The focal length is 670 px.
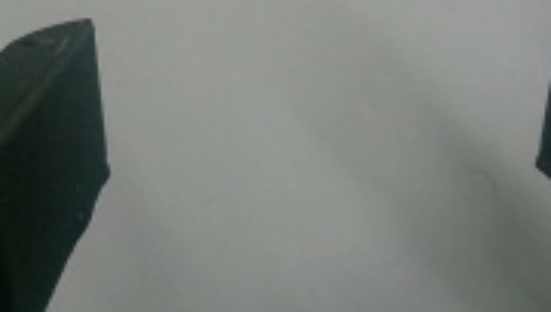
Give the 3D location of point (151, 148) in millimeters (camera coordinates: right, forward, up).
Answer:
(-30, 165, 2)

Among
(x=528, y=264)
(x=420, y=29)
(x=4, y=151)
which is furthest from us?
(x=420, y=29)

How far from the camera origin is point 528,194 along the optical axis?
0.438 ft

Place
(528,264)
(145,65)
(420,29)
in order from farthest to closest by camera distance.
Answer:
(145,65), (420,29), (528,264)

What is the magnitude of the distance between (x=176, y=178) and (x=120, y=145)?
19 mm

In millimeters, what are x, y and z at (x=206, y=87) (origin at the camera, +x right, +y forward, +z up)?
(-17, 165, 17)

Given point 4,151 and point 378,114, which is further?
point 378,114

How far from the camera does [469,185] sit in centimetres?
13.8

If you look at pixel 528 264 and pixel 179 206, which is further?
pixel 179 206

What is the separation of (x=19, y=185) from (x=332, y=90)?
0.092 m

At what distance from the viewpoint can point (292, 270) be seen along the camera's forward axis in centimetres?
14.4

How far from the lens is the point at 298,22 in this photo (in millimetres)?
163

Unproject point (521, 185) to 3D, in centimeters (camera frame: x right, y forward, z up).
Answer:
(4.9, 13.4, -0.6)

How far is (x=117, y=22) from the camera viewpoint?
0.593 ft

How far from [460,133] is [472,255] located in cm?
2.6

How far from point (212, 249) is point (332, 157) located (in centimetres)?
3.3

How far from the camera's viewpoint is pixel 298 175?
0.151 metres

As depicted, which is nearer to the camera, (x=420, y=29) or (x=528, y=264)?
(x=528, y=264)

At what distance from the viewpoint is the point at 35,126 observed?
7.7 centimetres

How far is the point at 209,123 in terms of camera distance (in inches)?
6.37

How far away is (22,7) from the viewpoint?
0.194m

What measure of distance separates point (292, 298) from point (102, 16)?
9.5 centimetres
